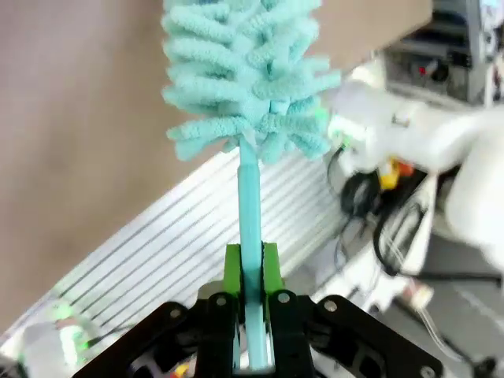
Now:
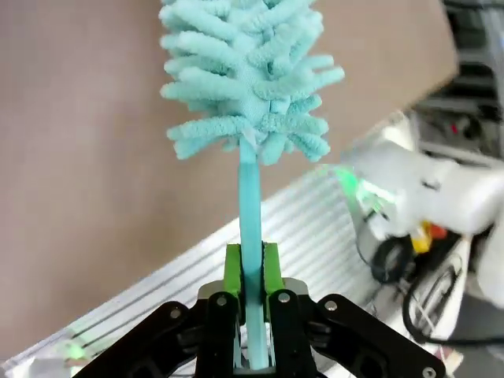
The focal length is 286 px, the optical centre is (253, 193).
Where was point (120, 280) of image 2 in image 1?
[105, 230]
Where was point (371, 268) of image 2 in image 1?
[340, 201]
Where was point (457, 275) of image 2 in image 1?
[424, 212]
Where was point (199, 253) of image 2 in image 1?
[174, 197]
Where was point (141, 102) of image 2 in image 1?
[116, 50]
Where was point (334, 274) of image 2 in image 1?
[304, 208]
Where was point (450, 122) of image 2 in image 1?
[419, 64]
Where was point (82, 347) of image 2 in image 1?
[69, 305]
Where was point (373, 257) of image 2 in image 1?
[342, 191]
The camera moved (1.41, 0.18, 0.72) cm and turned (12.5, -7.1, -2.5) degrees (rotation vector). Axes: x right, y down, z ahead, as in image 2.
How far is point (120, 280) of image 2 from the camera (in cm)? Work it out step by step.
Same point in image 1: (105, 230)
Lens distortion: too large to triangulate
Depth by eye ≈ 27.0 cm
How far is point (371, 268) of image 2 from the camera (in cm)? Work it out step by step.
Same point in image 1: (340, 201)
Lens distortion: too large to triangulate
Depth by eye ≈ 65.6 cm
